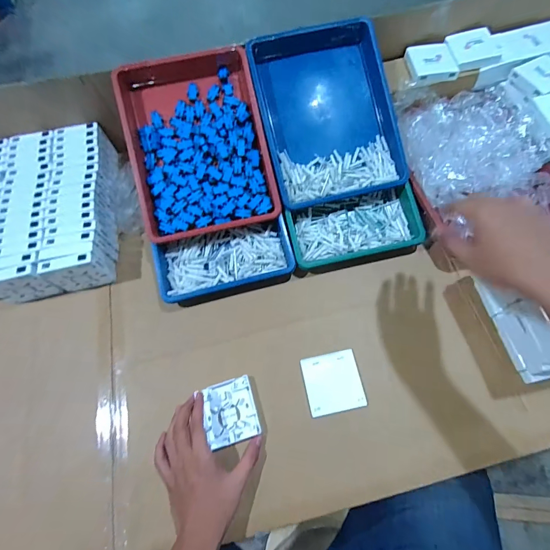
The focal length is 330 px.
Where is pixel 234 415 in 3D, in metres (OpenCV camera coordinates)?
(-0.061, 0.215, 0.513)

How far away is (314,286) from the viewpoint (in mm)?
593

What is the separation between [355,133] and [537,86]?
359 millimetres

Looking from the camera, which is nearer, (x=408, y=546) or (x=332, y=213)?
(x=408, y=546)

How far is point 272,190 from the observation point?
574 mm

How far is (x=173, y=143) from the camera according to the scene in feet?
1.941

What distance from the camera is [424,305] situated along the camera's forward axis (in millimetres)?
554

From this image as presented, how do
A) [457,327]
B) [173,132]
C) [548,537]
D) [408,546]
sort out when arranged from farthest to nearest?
1. [548,537]
2. [173,132]
3. [457,327]
4. [408,546]

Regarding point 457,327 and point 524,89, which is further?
point 524,89

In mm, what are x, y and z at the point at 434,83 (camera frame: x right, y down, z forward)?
(313, -375, 612)

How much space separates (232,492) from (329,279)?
0.352 m

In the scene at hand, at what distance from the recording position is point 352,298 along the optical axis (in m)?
0.580

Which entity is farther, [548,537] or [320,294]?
[548,537]

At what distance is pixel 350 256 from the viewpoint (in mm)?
578

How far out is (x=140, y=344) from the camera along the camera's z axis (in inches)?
22.76

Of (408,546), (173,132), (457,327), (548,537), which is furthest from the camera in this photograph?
(548,537)

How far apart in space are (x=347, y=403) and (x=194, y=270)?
34.2cm

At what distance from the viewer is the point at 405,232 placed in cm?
59.4

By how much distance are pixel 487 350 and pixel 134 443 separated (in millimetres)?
578

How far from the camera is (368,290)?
57.3 centimetres

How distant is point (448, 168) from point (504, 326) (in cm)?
28.9

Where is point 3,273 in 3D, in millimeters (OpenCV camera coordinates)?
(-443, -3, 552)

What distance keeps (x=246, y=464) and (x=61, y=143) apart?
26.41 inches
